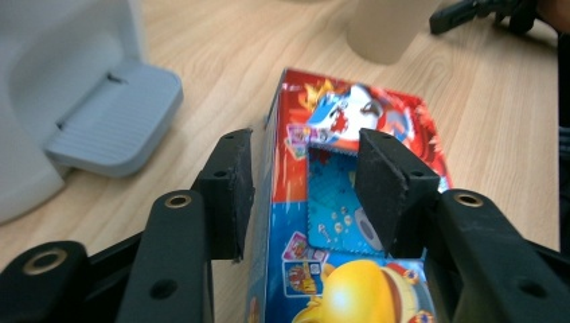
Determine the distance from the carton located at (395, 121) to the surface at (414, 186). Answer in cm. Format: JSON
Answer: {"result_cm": 9.4}
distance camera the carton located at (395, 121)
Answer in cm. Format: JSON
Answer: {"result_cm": 16.0}
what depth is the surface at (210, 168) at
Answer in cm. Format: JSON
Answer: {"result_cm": 8.3}
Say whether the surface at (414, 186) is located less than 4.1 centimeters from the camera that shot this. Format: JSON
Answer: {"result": false}
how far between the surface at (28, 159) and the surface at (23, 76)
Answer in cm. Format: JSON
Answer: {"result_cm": 3.7}
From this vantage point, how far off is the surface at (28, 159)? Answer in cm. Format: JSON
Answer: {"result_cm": 11.8}
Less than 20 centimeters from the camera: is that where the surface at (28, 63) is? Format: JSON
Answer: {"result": true}
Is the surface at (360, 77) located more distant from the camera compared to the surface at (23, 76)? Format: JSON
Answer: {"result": true}
